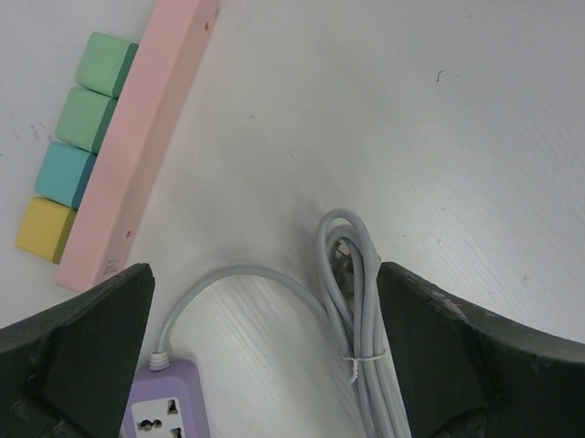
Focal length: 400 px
Q: Hey, can you tell whether the plug is left or right of the gripper in this picture?
A: Left
Q: Determine whether the pink power strip must move left or right to become horizontally centred in the image.
A: Right
Q: Would the gripper's fingertips pass the pink power strip on a forward move of 10 centimeters?
A: No
Q: With the pink power strip as the reference, is the plug down or up on screen?
A: Down
